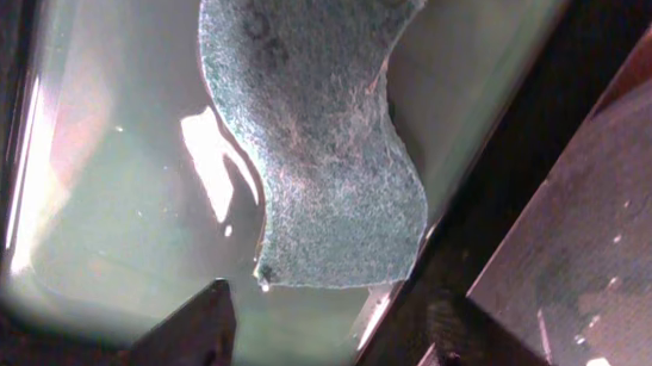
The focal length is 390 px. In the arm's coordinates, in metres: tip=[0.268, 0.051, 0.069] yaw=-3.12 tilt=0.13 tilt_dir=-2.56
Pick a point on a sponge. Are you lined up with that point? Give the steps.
Sponge: pixel (320, 129)
Where the gripper would land: (314, 201)
Offset right in the image: about 0.002 m
Offset up in the image: about 0.028 m
Image right, in the arm's axes = (cos(yaw), sin(yaw)) = (cos(-3.12), sin(-3.12)) = (-1.000, -0.022)
Image up, in the arm's axes = (-sin(yaw), cos(yaw)) = (0.022, -1.000)
Move = offset right * image right + offset up * image up = 0.002 * (-1.000, -0.022) + 0.028 * (0.022, -1.000) = (-0.001, -0.028) m
New position = tip + move = (0.268, 0.051) + (-0.001, -0.028) = (0.267, 0.023) m
Distance to move = sqrt((-0.001)^2 + (-0.028)^2) = 0.028 m
Lined up (within 0.02 m)? 0.028 >= 0.02, so no
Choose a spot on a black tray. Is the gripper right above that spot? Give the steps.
Black tray: pixel (616, 247)
Where the gripper would land: (314, 201)
Offset right in the image: about 0.160 m
Offset up in the image: about -0.047 m
Image right, in the arm's axes = (cos(yaw), sin(yaw)) = (cos(-3.12), sin(-3.12)) = (-1.000, -0.022)
Image up, in the arm's axes = (-sin(yaw), cos(yaw)) = (0.022, -1.000)
Move = offset right * image right + offset up * image up = 0.160 * (-1.000, -0.022) + (-0.047) * (0.022, -1.000) = (-0.161, 0.043) m
New position = tip + move = (0.268, 0.051) + (-0.161, 0.043) = (0.107, 0.094) m
Distance to move = sqrt((-0.161)^2 + 0.043^2) = 0.167 m
Lined up (within 0.02 m)? 0.167 >= 0.02, so no
